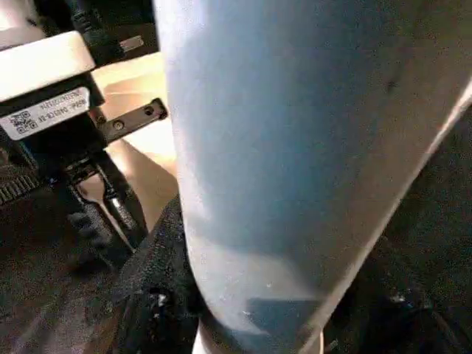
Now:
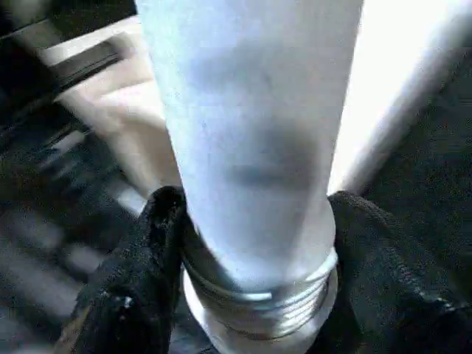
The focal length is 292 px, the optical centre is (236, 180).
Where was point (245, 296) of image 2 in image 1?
out of view
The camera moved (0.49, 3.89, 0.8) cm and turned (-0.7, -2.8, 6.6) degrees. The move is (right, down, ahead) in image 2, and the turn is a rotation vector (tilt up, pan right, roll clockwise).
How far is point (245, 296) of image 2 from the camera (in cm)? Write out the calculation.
Match in image 1: out of view, so can't triangulate
Estimated depth ≈ 8.9 cm
